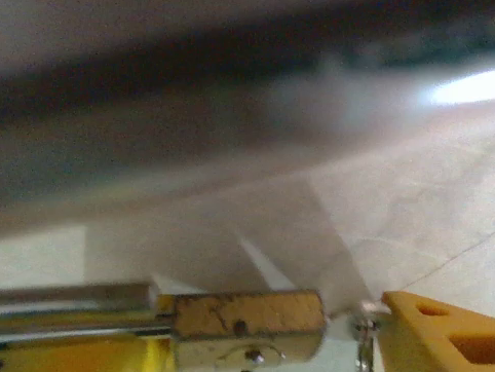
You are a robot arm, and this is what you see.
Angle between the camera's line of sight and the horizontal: 84°
